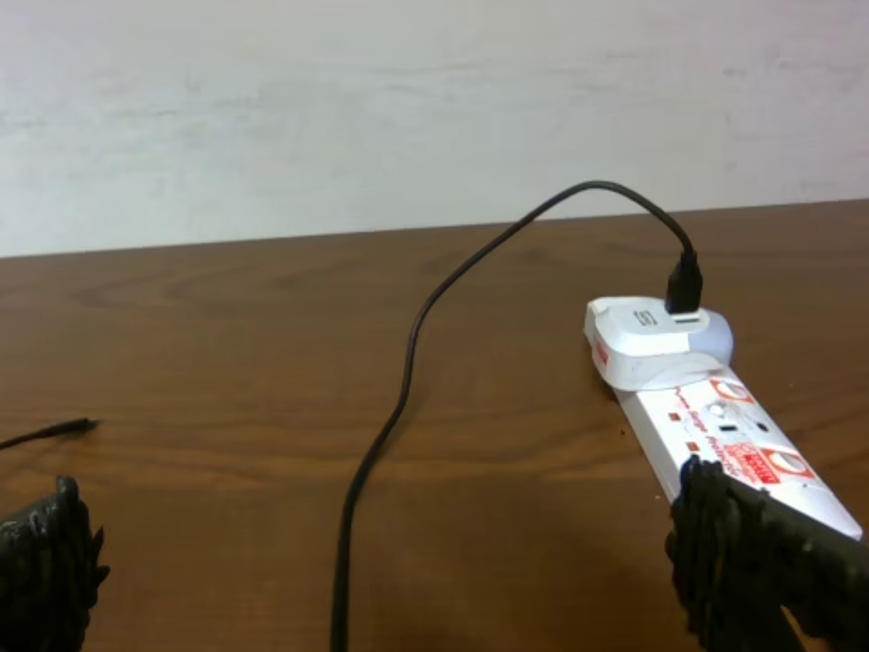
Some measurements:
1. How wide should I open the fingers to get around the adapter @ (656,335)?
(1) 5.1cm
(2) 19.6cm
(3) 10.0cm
1
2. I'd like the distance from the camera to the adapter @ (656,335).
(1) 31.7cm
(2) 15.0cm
1
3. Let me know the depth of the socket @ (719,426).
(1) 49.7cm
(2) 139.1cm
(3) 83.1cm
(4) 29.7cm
4
